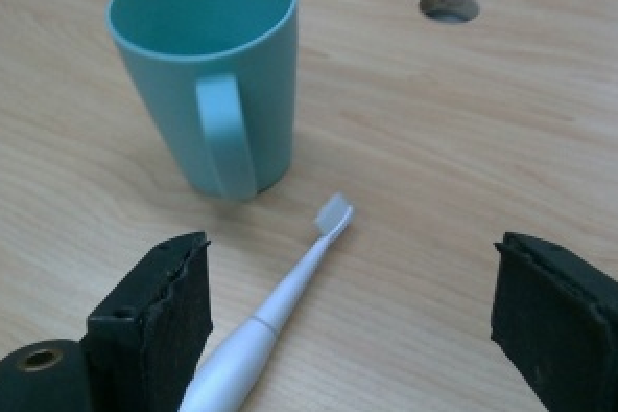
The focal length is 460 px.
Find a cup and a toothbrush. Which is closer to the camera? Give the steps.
Cup: pixel (203, 34), depth ≈ 25.1 cm
Toothbrush: pixel (228, 373), depth ≈ 19.0 cm
Comparison: 19.0 < 25.1
Answer: toothbrush
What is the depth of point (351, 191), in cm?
26.8
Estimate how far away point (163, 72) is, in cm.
18.6
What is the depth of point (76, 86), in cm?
32.6
